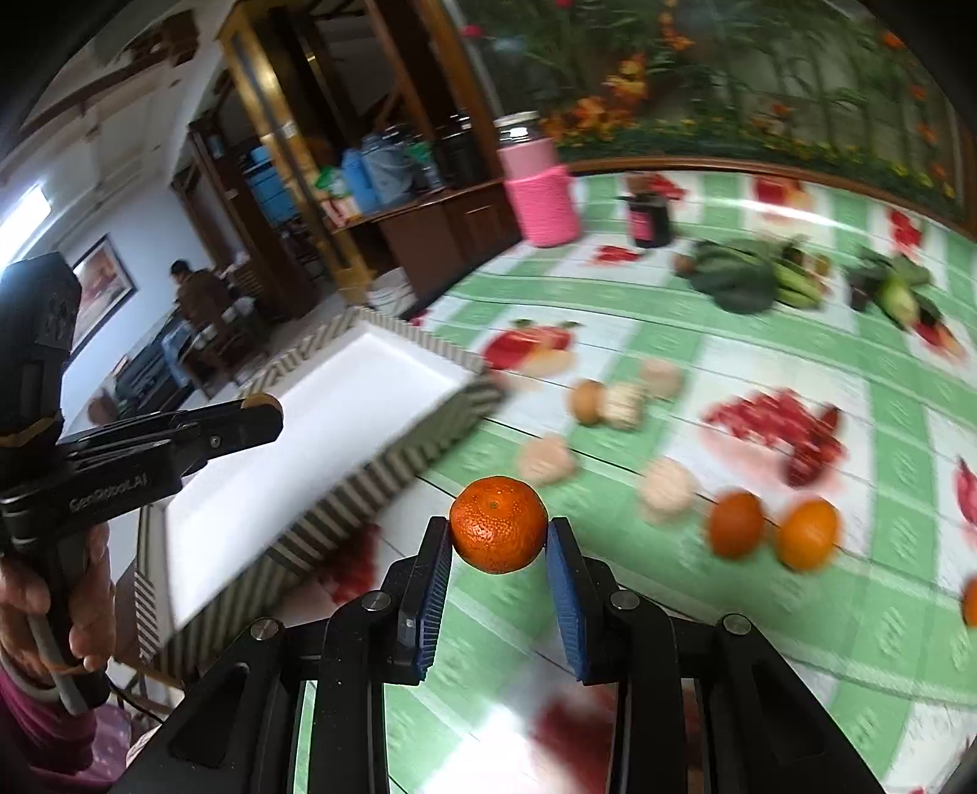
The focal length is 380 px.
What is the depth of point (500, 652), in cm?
14.8
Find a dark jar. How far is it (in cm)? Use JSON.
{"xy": [649, 220], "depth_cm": 35.0}
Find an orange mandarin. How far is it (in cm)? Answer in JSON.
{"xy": [499, 524], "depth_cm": 11.1}
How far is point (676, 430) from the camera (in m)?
0.202
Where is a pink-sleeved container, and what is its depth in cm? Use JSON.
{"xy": [541, 190], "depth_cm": 38.9}
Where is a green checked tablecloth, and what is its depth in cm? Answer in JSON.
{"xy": [764, 611], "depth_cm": 12.0}
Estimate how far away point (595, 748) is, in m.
0.107
